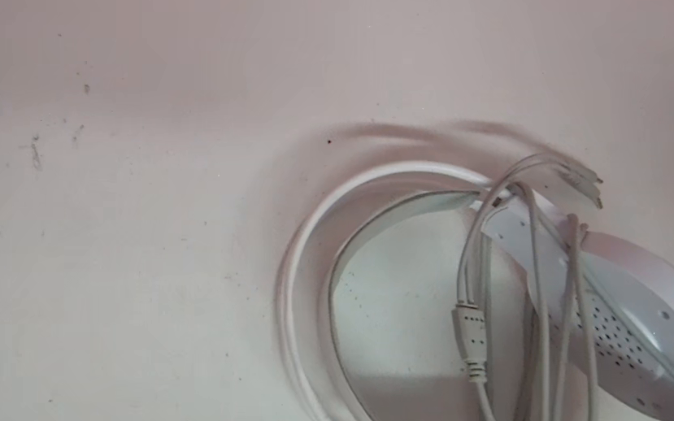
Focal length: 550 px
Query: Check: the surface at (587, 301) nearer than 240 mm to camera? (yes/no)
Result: no
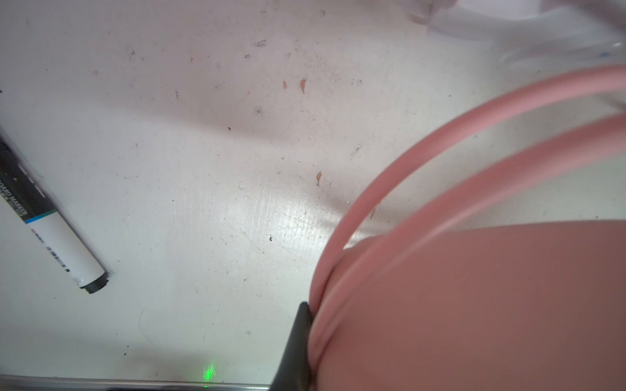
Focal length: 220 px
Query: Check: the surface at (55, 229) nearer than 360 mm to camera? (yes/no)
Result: yes
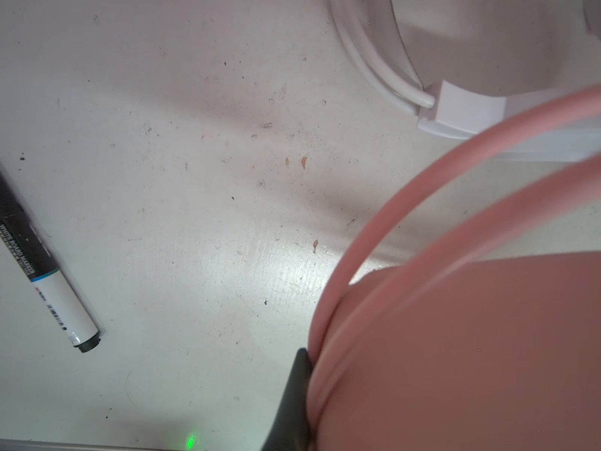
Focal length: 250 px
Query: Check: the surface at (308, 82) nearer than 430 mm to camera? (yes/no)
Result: yes
